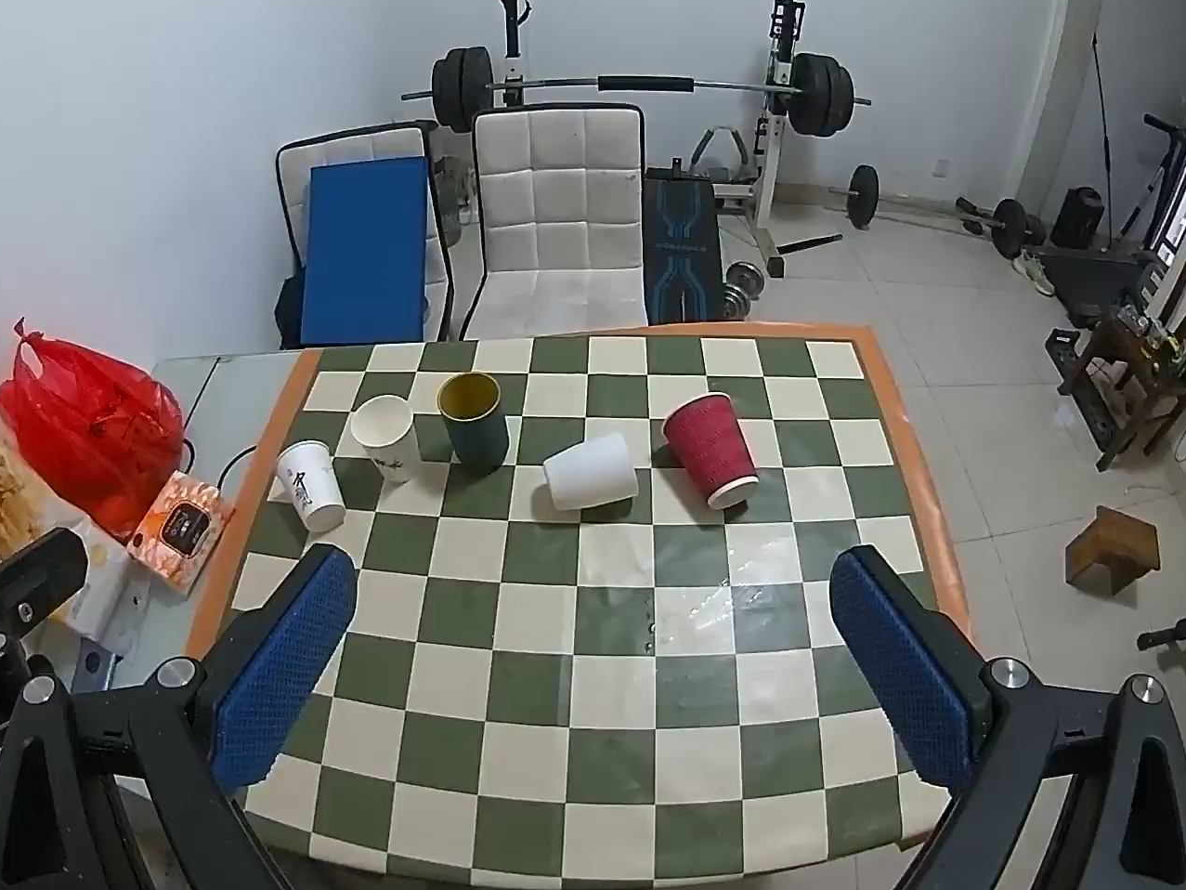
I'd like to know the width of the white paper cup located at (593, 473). It measures about 9.2cm.
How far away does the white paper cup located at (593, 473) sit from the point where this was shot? Its depth is about 59.6cm.
